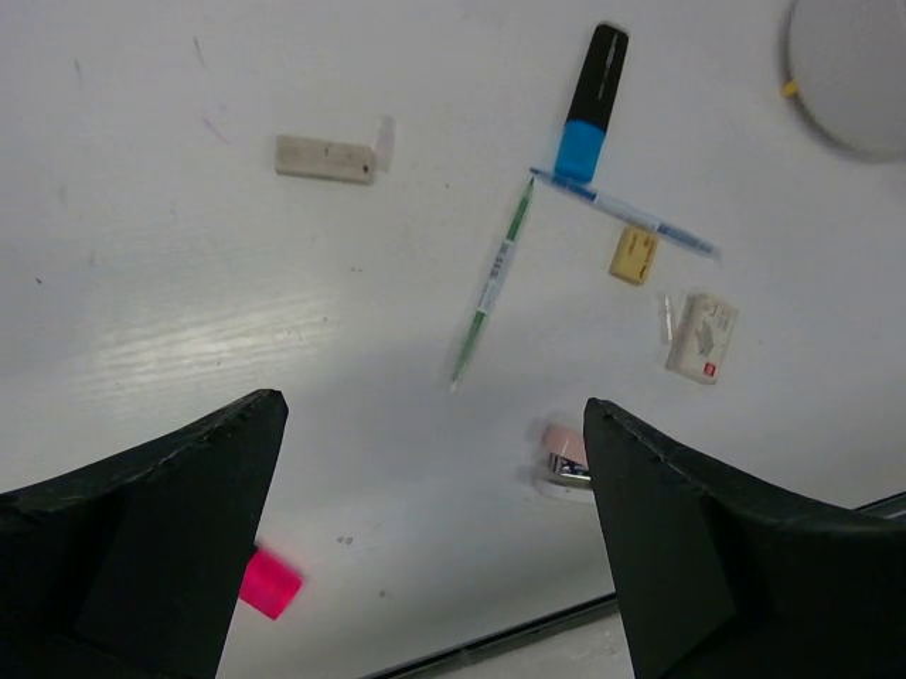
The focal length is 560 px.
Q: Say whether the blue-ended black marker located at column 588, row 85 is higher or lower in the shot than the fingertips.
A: In the shot, the blue-ended black marker located at column 588, row 85 appears higher than the fingertips.
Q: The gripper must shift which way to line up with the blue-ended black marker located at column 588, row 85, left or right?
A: Looks like right.
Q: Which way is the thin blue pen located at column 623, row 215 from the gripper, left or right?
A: I'd say right.
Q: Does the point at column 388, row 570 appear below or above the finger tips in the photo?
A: In the photo, the point at column 388, row 570 is below the finger tips.
